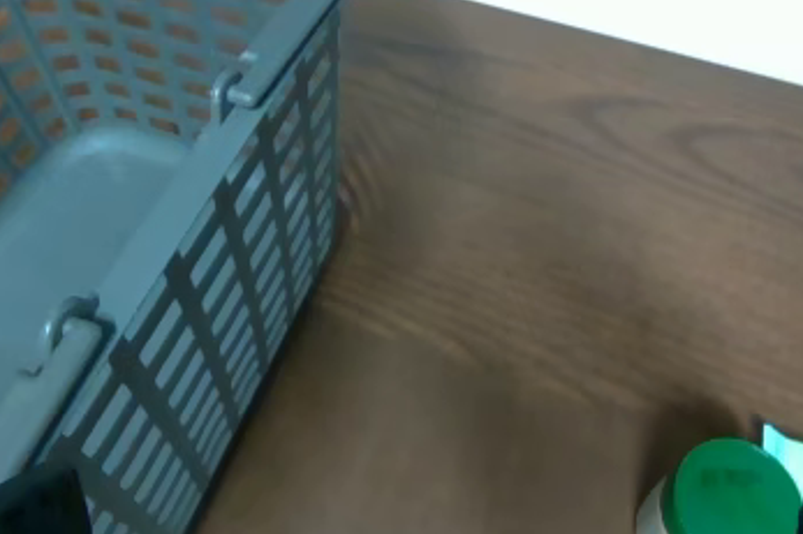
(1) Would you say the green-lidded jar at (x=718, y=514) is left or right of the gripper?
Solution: Going by the photo, right.
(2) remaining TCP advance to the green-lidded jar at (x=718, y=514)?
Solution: Around 8.0 inches forward.
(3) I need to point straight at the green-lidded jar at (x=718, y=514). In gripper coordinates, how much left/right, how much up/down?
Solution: Shift 5.5 inches right and 8.5 inches down.
